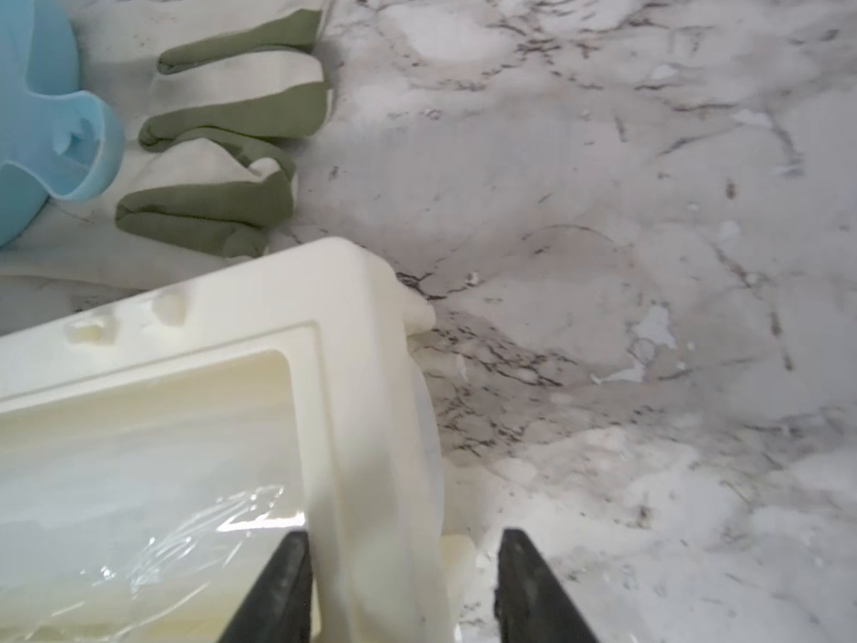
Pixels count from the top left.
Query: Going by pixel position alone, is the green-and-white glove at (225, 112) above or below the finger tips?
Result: above
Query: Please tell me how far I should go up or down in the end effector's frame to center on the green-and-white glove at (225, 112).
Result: 0.062 metres up
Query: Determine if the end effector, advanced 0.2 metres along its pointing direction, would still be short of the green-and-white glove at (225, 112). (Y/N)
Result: N
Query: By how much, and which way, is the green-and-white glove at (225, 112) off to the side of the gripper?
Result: 0.072 metres to the left
